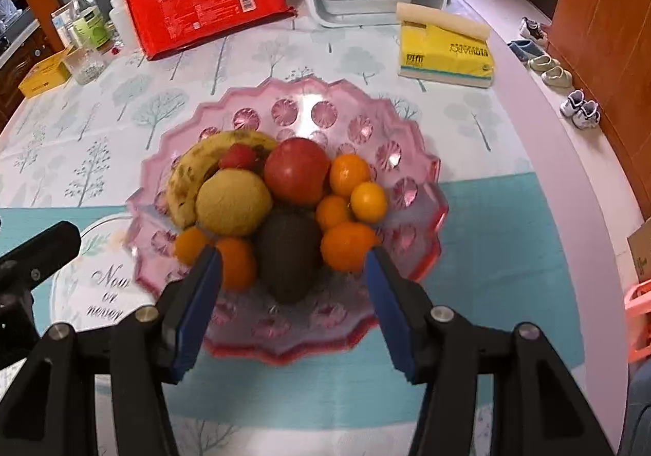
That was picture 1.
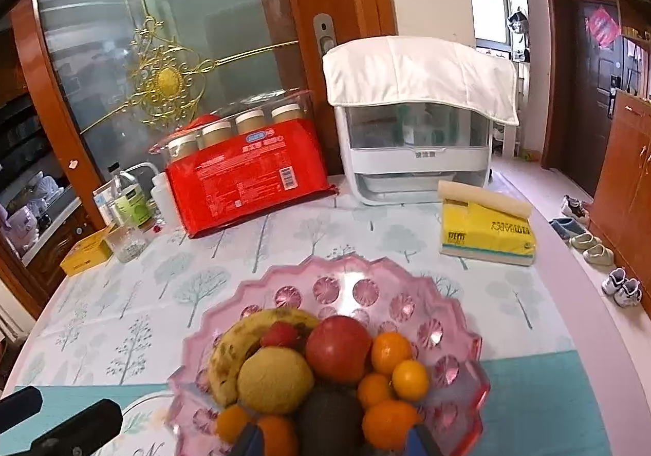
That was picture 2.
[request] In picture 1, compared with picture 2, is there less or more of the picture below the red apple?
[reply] more
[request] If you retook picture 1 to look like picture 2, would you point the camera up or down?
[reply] up
